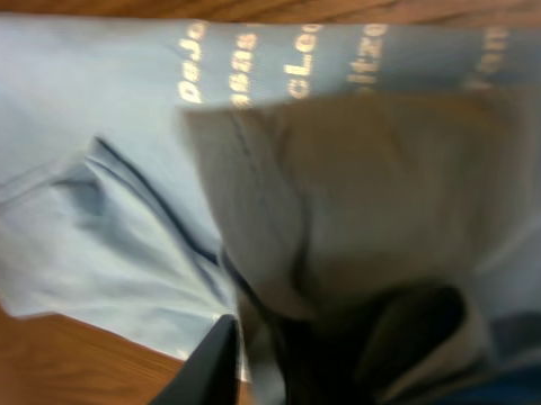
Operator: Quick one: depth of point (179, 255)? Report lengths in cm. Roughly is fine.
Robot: The distance between the lens and point (179, 255) is 17 cm.
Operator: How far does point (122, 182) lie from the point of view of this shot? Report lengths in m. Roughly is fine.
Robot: Measured from the camera, point (122, 182) is 0.18 m away.
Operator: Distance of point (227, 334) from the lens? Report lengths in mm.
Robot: From the viewpoint of this photo, point (227, 334) is 79 mm away.
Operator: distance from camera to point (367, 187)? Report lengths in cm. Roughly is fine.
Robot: The depth of point (367, 187) is 12 cm.
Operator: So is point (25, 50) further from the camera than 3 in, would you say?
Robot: yes
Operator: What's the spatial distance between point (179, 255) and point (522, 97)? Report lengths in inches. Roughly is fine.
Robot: Measured point to point, point (179, 255) and point (522, 97) are 6 in apart.
